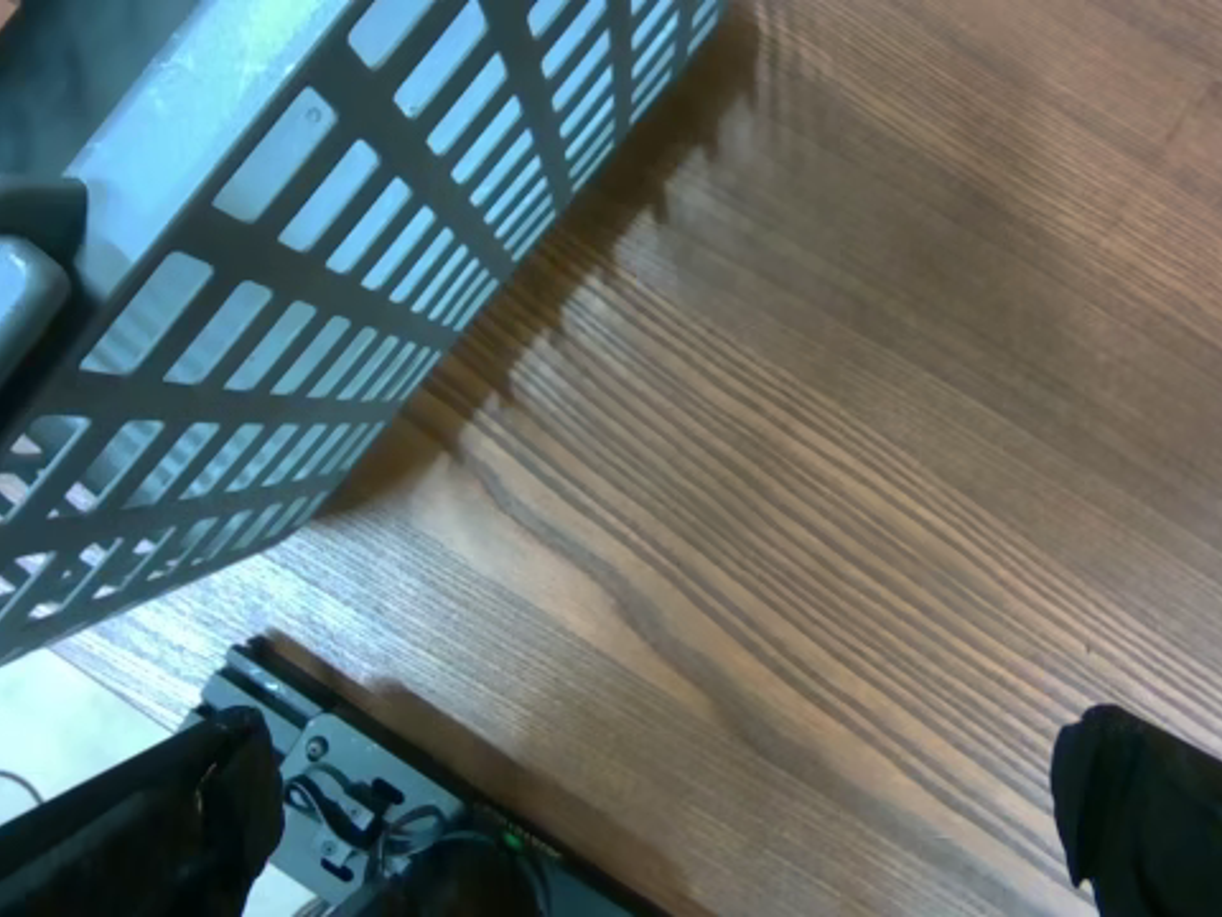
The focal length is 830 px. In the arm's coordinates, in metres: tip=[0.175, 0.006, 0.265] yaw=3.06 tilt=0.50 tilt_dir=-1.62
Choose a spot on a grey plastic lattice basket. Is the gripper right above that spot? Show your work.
Grey plastic lattice basket: at (334, 151)
Where the gripper would land: (687, 560)
Error right in the picture ~ -0.066 m
Error up in the picture ~ 0.095 m
Picture right, in the arm's axes = (cos(yaw), sin(yaw)) = (cos(3.06), sin(3.06)) = (-0.997, 0.082)
Picture up, in the arm's axes = (-sin(yaw), cos(yaw)) = (-0.082, -0.997)
Move = error right * picture right + error up * picture up = -0.066 * (-0.997, 0.082) + 0.095 * (-0.082, -0.997) = (0.058, -0.100) m
Goal = tip + move = (0.175, 0.006) + (0.058, -0.100) = (0.233, -0.094) m
Distance to move = sqrt(0.058**2 + (-0.100)**2) = 0.116 m
Lined up (within 0.02 m)? 0.116 >= 0.02, so no
